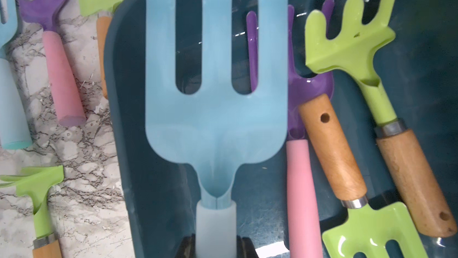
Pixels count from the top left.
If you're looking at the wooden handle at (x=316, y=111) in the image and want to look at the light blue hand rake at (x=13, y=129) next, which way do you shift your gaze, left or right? Left
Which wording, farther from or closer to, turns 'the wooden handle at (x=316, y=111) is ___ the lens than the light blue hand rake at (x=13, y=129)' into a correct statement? Closer to
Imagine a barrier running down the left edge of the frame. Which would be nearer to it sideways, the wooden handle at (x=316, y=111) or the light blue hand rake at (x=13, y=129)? The light blue hand rake
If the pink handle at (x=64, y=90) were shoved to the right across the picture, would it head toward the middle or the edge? The middle
